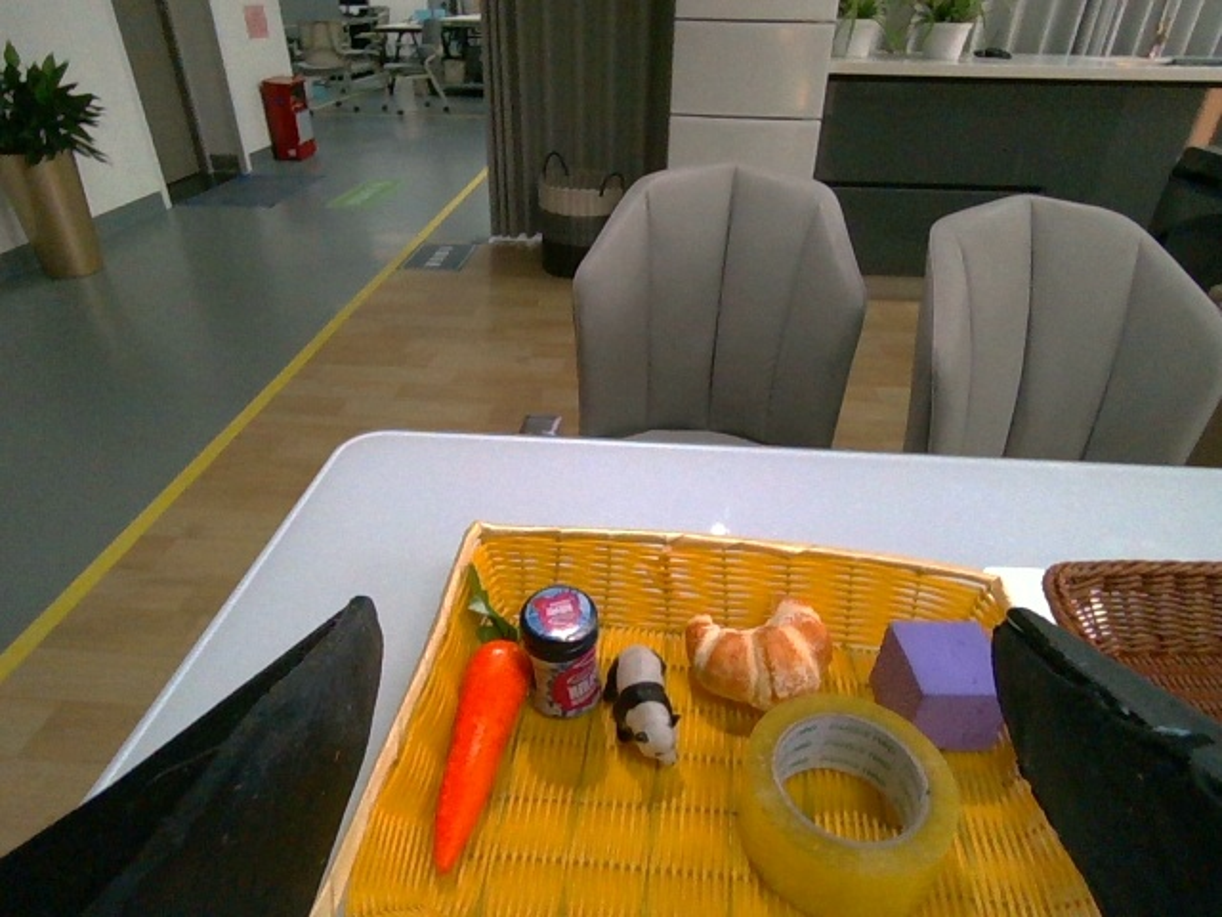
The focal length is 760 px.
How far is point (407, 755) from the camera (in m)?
0.41
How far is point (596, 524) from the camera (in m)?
0.70
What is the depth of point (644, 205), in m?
1.02
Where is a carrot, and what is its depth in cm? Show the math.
Position in the image: (493, 688)
Opposite edges: (435, 864), (510, 641)
Apparent size = √((510 - 435)² + (864 - 641)²) = 235 px
Physical size ≈ 13.6 cm
Depth = focal length · physical size / apparent size = 760 · 13.6 / 235 = 44.0 cm
